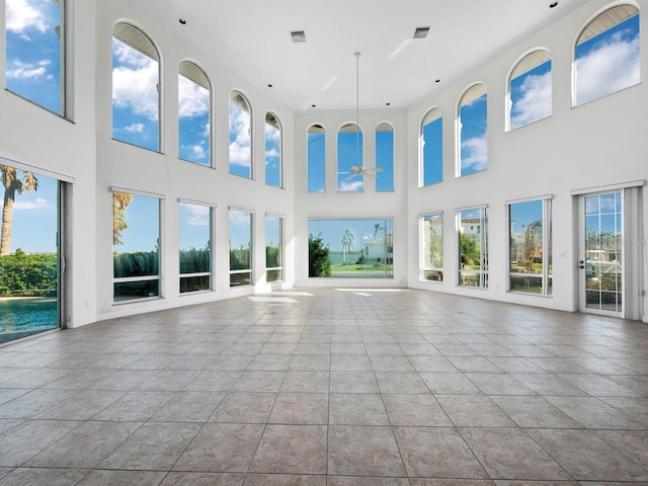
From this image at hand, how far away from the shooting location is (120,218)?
258 inches

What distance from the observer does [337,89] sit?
998 cm

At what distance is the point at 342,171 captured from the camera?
1171cm

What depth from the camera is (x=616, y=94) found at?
237 inches

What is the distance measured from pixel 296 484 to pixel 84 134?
6.22 meters

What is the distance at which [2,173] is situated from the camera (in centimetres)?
439

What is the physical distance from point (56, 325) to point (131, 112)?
4.12 m

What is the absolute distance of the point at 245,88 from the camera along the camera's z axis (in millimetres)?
9617

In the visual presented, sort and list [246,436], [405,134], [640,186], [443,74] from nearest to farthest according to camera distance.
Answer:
[246,436] → [640,186] → [443,74] → [405,134]

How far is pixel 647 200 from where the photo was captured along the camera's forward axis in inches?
224

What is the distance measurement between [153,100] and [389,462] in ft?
25.6

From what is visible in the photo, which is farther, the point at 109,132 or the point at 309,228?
the point at 309,228

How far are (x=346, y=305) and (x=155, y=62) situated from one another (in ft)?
21.8

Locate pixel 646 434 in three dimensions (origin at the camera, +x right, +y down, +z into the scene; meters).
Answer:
(2.16, 1.29, 2.30)

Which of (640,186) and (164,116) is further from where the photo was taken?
(164,116)

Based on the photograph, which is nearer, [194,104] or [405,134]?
[194,104]

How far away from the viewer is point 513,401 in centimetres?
282

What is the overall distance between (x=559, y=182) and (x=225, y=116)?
788 centimetres

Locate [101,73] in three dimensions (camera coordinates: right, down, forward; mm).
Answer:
(-3975, -3033, 6152)

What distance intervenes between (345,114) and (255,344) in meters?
9.15

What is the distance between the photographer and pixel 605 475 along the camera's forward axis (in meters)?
1.90

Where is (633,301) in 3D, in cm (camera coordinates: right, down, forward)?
(535, 101, 595)

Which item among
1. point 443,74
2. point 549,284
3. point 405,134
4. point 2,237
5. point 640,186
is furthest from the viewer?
point 405,134
